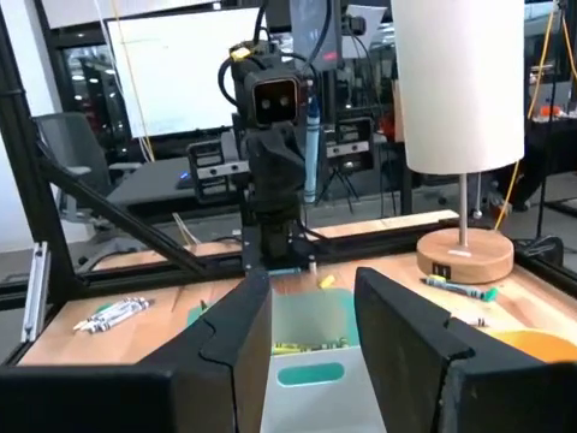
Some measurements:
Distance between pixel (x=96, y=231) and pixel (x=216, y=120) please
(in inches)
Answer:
I get 56.6 in.
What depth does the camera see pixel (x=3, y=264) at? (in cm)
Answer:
About 306.4 cm.
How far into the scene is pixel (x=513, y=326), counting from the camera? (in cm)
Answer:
Around 46.6 cm.
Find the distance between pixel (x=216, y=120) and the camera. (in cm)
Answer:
I'd say 297.5 cm.
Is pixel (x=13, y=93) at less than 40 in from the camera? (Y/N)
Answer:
Y
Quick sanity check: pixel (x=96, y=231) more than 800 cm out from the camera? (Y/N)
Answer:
N
